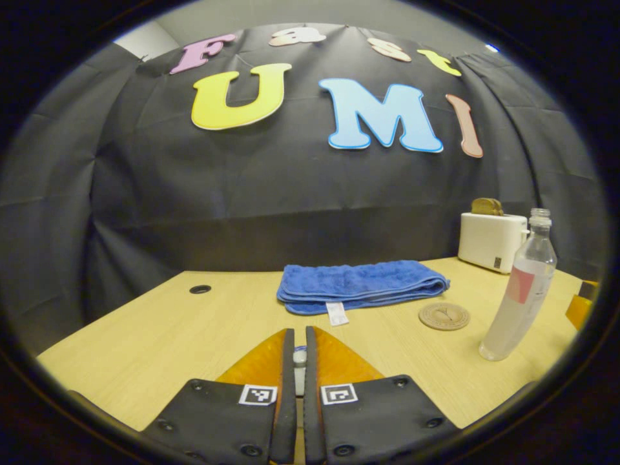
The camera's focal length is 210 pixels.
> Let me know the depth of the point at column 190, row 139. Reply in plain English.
The depth is 50.4 centimeters.
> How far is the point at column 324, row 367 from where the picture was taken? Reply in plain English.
8.0 centimeters from the camera.
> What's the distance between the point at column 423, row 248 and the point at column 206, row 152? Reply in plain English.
It comes to 76.3 centimeters.
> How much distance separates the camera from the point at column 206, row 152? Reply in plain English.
It's about 52.2 centimeters away.
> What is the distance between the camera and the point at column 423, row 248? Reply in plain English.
About 61.1 centimeters.
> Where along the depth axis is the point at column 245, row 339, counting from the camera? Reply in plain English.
26.8 centimeters.
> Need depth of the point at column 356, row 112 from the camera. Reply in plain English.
I'd say 53.9 centimeters.
